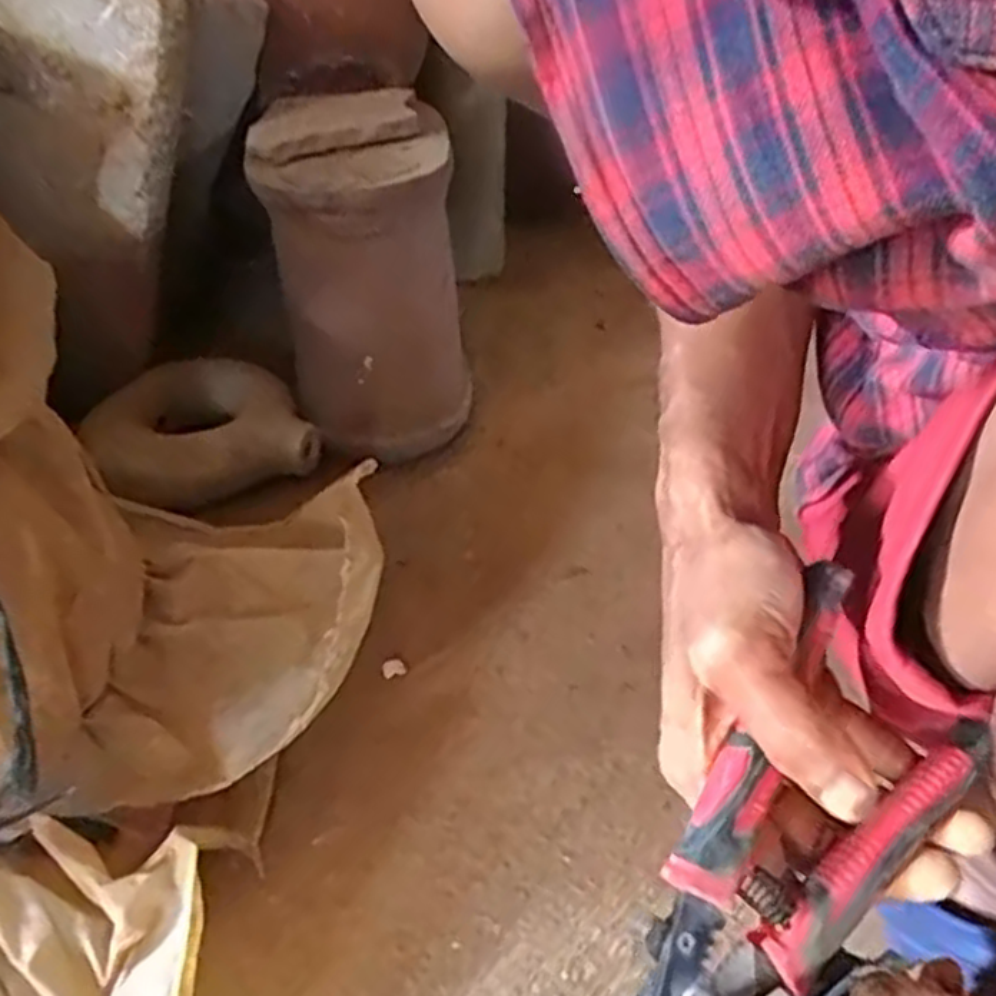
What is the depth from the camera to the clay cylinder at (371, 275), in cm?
80.7
